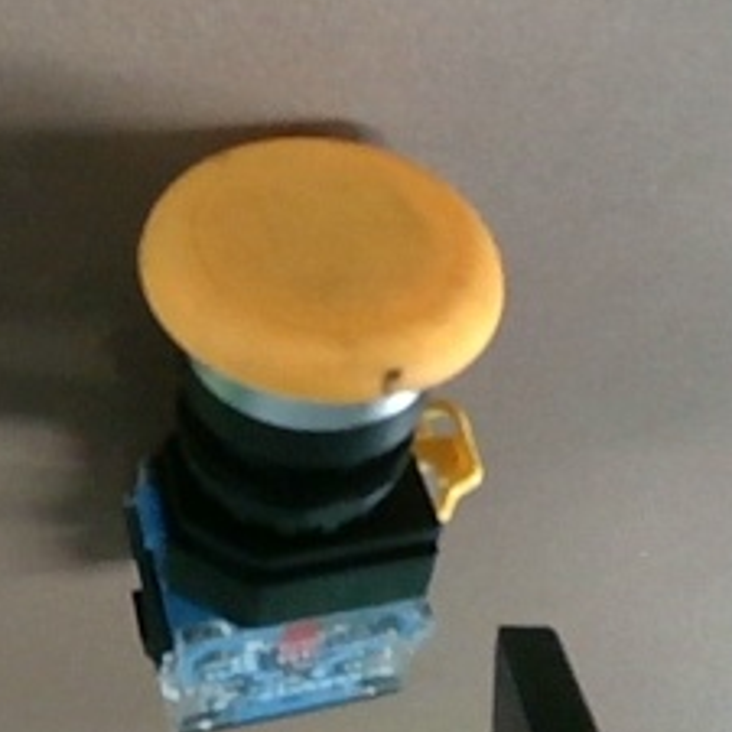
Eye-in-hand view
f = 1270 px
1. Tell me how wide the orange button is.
about 3.7 centimeters
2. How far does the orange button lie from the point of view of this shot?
about 12.7 centimeters
